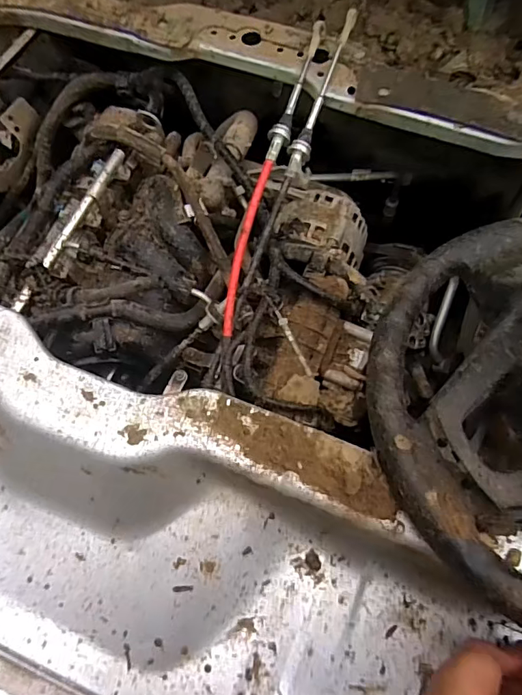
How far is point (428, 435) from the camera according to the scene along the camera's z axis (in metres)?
0.38

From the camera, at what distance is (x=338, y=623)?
0.46 m

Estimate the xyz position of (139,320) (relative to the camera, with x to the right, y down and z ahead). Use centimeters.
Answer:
(-14.2, -3.1, 57.7)

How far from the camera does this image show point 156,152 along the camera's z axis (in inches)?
26.47

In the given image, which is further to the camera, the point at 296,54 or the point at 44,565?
the point at 296,54

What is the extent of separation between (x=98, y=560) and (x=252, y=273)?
33.7 cm

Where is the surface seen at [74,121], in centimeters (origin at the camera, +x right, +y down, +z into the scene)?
(-27.4, -33.2, 73.0)

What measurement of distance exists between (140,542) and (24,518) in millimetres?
119

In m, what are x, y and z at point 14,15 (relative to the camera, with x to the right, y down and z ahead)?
(-0.331, -0.445, 0.664)

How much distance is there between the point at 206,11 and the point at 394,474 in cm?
61.3

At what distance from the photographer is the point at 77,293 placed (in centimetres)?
57.9

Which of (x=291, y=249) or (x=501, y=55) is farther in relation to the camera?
(x=501, y=55)

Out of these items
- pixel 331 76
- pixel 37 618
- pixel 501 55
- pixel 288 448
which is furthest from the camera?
pixel 501 55

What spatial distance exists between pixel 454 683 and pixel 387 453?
0.16 m

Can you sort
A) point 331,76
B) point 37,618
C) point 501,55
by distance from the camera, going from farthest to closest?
1. point 501,55
2. point 331,76
3. point 37,618

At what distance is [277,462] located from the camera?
41.0 cm

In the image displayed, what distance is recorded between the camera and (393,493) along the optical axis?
1.255ft

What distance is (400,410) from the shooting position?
0.39 metres

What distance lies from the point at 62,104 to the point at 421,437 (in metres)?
0.67

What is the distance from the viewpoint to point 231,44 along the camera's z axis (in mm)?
624

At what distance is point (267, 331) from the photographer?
1.902 ft

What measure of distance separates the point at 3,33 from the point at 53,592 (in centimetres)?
76.3

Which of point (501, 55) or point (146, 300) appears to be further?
point (501, 55)
